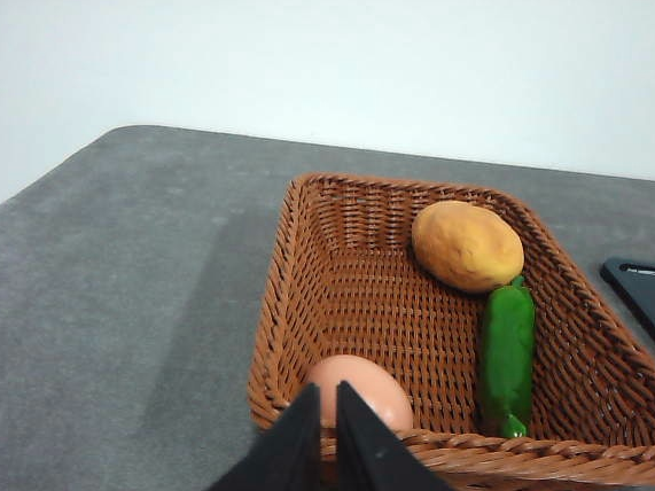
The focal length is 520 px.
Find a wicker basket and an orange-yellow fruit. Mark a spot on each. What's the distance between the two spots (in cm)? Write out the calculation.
Wicker basket: pixel (349, 291), depth: about 38.6 cm
Orange-yellow fruit: pixel (466, 246), depth: about 36.1 cm
Offset in the image plane: about 8.6 cm
Depth offset = 38.6 - 36.1 = 2.5 cm
Total distance = sqrt(offset in the image plane^2 + depth offset^2) = sqrt(8.6^2 + 2.5^2) = 9.0 cm
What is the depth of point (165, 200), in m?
0.524
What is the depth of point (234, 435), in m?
0.274
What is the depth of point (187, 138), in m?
0.705
